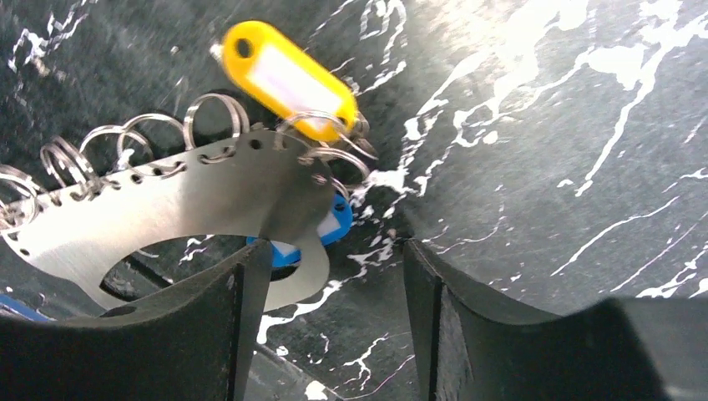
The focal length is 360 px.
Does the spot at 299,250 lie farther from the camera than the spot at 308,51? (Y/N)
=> Y
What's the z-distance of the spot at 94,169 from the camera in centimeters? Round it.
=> roughly 14 cm
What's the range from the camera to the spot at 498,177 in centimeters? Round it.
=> roughly 14 cm
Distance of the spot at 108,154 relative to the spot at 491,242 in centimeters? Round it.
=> roughly 16 cm
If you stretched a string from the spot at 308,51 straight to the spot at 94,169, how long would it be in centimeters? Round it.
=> roughly 10 cm
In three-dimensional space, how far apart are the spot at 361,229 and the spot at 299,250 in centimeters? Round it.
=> roughly 3 cm
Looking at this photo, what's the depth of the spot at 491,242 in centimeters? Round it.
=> roughly 15 cm
